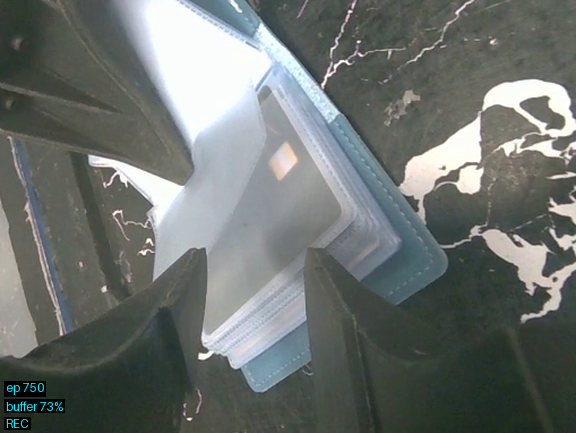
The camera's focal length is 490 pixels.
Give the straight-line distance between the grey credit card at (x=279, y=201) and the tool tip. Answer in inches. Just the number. 1.0
